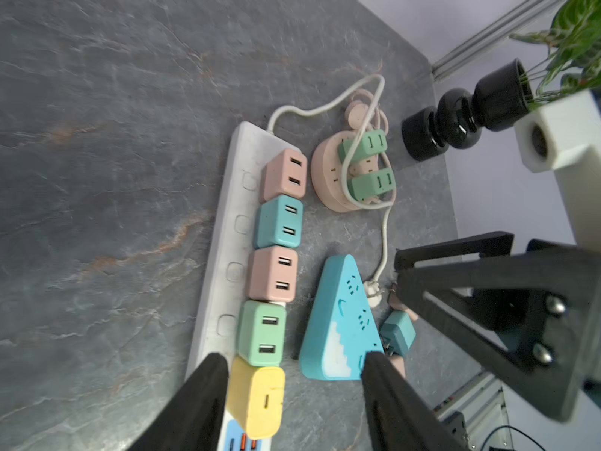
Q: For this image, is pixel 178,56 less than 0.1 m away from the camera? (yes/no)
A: no
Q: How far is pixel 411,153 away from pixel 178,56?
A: They're about 0.43 m apart.
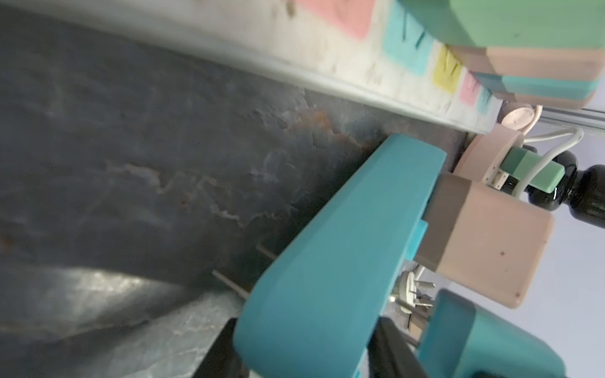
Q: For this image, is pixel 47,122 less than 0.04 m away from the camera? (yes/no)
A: no
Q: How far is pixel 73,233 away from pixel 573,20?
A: They're about 0.12 m apart.
